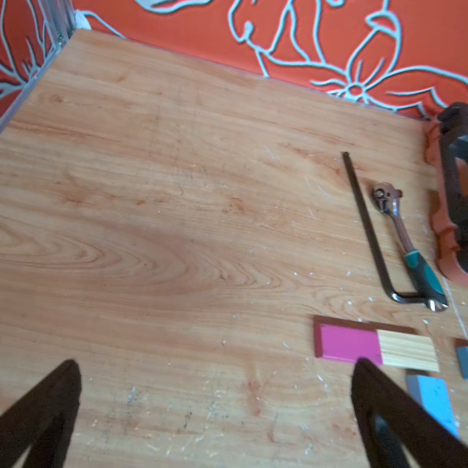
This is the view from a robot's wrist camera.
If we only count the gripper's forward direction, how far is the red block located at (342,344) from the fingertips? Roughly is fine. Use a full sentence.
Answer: The fingertips would come level with the red block located at (342,344) after a forward move of 0.11 metres.
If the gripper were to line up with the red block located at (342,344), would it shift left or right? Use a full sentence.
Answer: The side of the gripper that the red block located at (342,344) is on is the right.
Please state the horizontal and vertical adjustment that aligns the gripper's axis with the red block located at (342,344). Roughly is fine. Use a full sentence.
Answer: In the gripper frame, pointing the fingers straight at the red block located at (342,344) calls for a shift of 0.12 metres to the right and 0.12 metres down.
